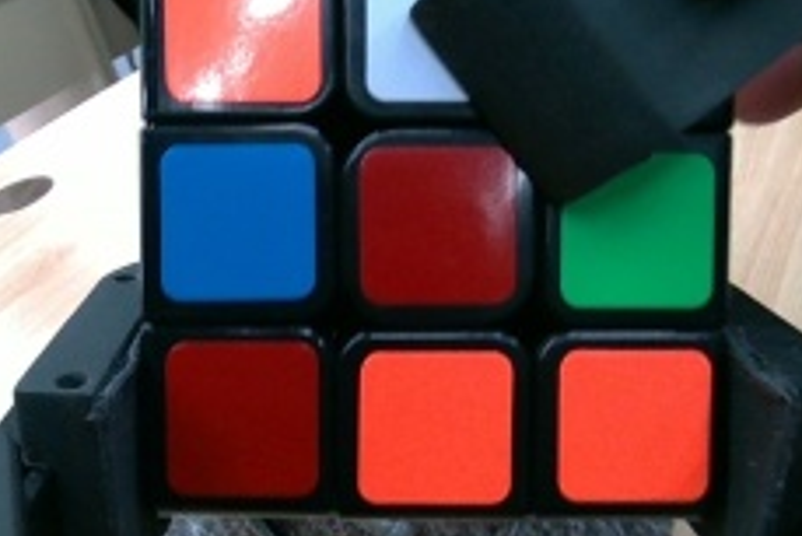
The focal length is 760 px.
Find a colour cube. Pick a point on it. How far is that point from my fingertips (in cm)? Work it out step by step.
Where the fingertips would meet: pixel (396, 311), depth ≈ 11.2 cm
Colour cube: pixel (429, 345), depth ≈ 8.3 cm
Ahead = object depth - fingertip depth = 8.3 - 11.2 = -2.9 cm
Right of the fingertips ≈ 0.1 cm
Down from the fingertips ≈ 0.3 cm
Total distance = sqrt(ahead^2 + right^2 + down^2) = sqrt((-2.9)^2 + 0.1^2 + 0.3^2) = 2.9 cm
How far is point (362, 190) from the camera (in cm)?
8.2
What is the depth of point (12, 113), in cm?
165.3
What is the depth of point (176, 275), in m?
0.083
